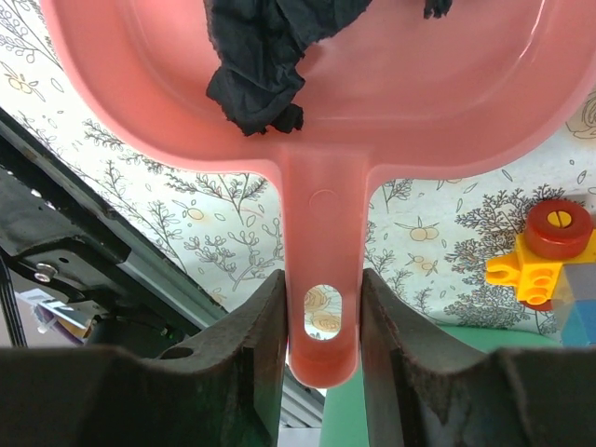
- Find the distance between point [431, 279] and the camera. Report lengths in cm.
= 24.4
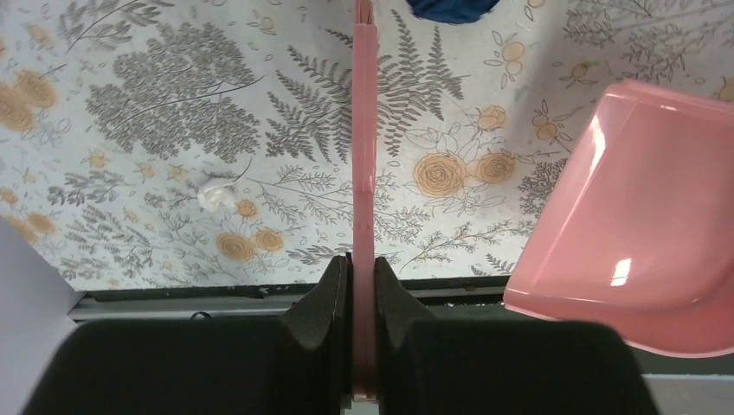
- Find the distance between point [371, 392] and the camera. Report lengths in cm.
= 10.0
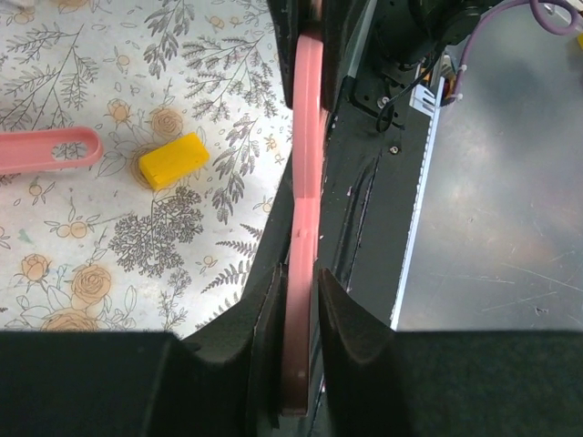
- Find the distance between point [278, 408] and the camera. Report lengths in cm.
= 11.5
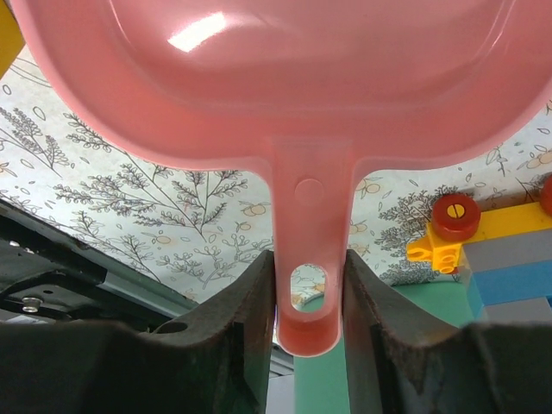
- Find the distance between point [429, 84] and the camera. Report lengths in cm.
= 11.8
